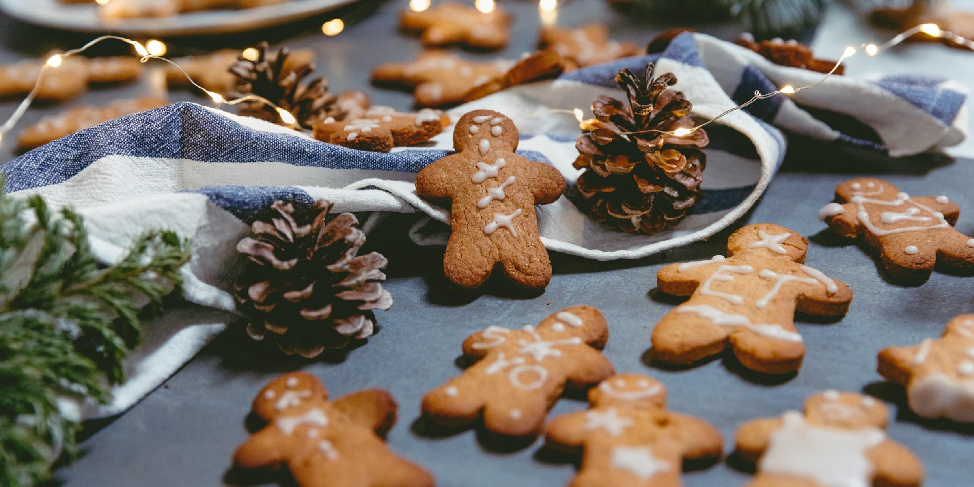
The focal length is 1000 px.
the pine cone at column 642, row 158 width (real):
2.2 inches
